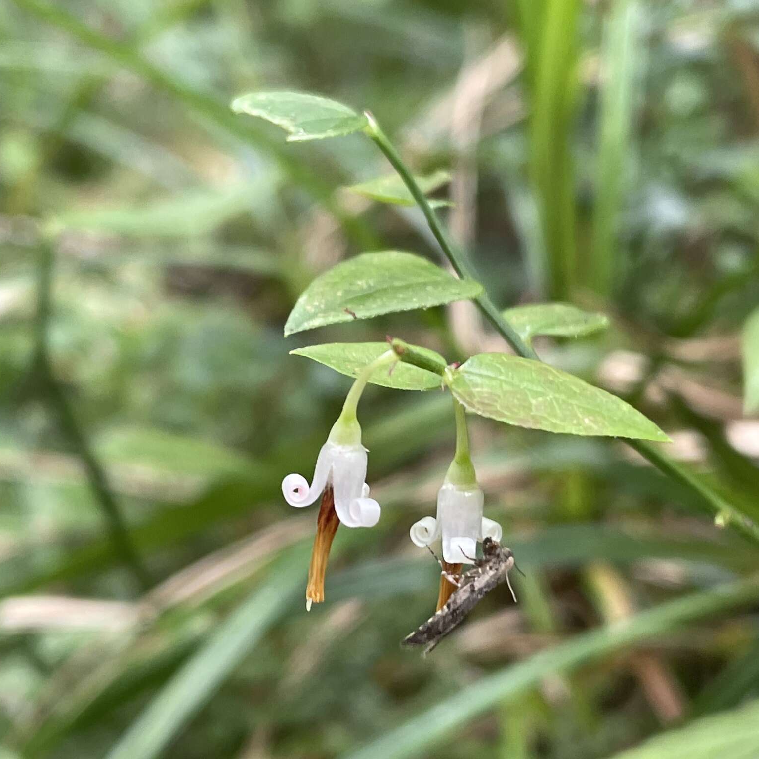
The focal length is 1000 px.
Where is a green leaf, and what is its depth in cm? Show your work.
Position in the image: (545, 400)
Opposite edges: (452, 375), (668, 438)
Span in pixels = √((668 − 452)² + (438 − 375)²) = 225 px
Actual span ≈ 1.5 cm
Distance = focal length × actual span / span in pixels = 1000 × 1.5 / 225 = 6.7 cm
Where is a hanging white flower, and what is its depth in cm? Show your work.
Position in the image: (337, 484)
Opposite edges: (307, 607), (388, 350)
Span in pixels = √((388 − 307)² + (607 − 350)²) = 269 px
Actual span ≈ 1.9 cm
Distance = focal length × actual span / span in pixels = 1000 × 1.9 / 269 = 7.1 cm
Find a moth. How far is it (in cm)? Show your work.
Position in the image: (465, 595)
Opposite edges: (419, 645), (506, 547)
Span in pixels = √((506 − 419)² + (645 − 547)²) = 131 px
Actual span ≈ 1.0 cm
Distance = focal length × actual span / span in pixels = 1000 × 1.0 / 131 = 7.6 cm
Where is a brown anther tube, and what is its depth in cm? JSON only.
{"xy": [321, 547], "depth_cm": 7.1}
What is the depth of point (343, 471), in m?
0.070
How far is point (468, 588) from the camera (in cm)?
7.7
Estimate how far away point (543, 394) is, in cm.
6.7
